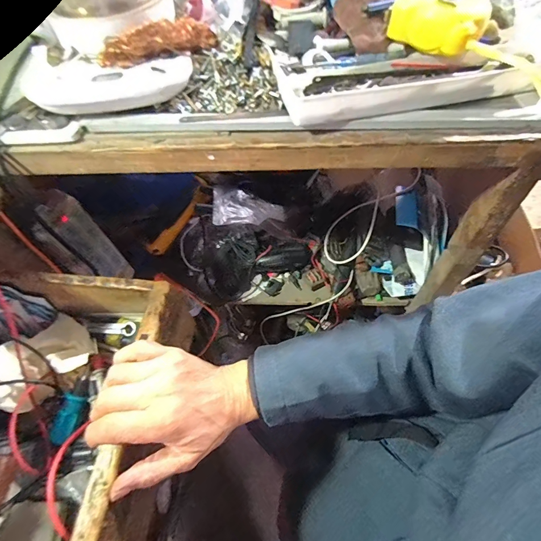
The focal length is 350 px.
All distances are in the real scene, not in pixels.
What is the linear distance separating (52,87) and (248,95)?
192 mm

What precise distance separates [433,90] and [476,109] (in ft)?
0.174

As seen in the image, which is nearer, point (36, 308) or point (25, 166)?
point (25, 166)

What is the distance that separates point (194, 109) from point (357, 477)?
45.2cm

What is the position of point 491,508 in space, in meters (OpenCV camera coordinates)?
(0.120, 0.130, 0.189)

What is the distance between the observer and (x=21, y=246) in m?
0.419

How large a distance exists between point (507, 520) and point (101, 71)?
18.77 inches

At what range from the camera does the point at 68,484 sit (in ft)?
1.152

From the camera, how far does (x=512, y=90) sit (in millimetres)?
340

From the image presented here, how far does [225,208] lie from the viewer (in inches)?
26.24

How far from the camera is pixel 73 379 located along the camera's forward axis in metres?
0.391

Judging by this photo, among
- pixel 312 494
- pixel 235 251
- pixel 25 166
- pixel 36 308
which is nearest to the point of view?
pixel 25 166

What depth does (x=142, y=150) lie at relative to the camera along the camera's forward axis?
0.351 meters

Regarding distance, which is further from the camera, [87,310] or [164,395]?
[87,310]

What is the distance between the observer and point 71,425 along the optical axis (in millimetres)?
368

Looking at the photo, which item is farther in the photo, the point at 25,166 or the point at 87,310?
the point at 87,310

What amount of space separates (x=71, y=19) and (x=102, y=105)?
0.108 meters

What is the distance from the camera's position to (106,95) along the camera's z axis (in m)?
0.334

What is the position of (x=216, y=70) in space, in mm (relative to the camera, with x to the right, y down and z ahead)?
(-57, -213, 370)

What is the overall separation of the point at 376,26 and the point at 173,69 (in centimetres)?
21.1

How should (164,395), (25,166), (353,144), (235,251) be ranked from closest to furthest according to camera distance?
(164,395)
(353,144)
(25,166)
(235,251)

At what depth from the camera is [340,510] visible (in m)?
0.409

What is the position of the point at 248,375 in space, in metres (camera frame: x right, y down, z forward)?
(-0.023, 0.107, 0.351)
